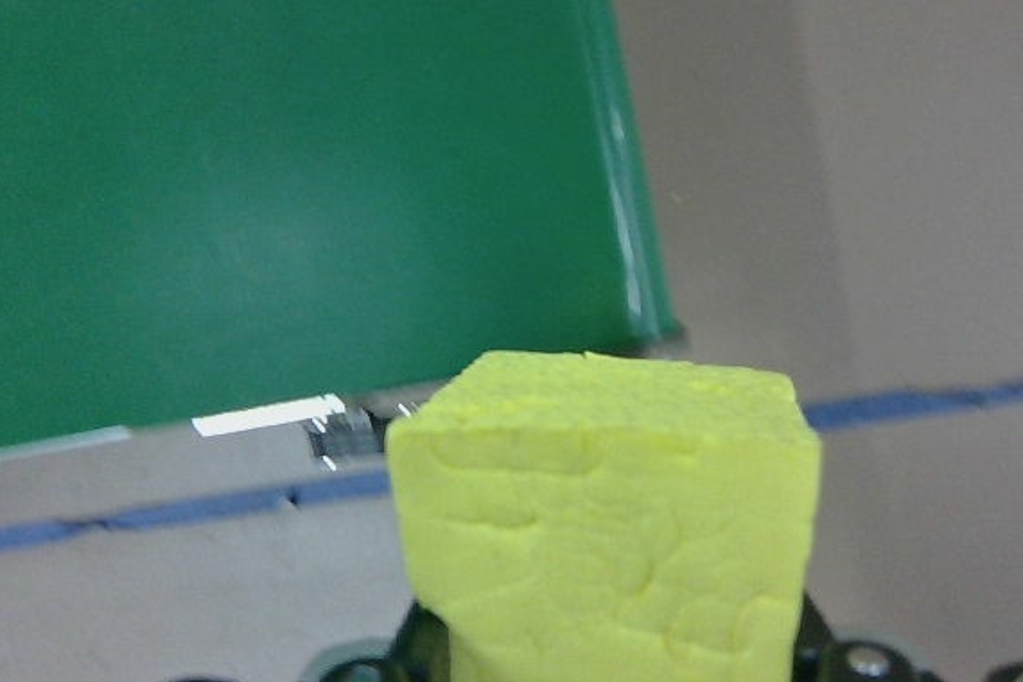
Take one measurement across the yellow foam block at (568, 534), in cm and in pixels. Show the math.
True size ≈ 5.9 cm
Endpoints: (402, 534), (810, 534)
Apparent size = 810 - 402 = 408 px
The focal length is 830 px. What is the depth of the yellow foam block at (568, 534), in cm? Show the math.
Distance = focal length × true size / apparent size = 830 × 5.9 / 408 = 12.0 cm
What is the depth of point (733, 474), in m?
0.114
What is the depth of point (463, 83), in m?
0.196
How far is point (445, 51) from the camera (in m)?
0.196
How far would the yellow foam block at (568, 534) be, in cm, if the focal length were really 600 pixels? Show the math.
Distance = focal length × true size / apparent size = 600 × 5.9 / 408 = 8.7 cm
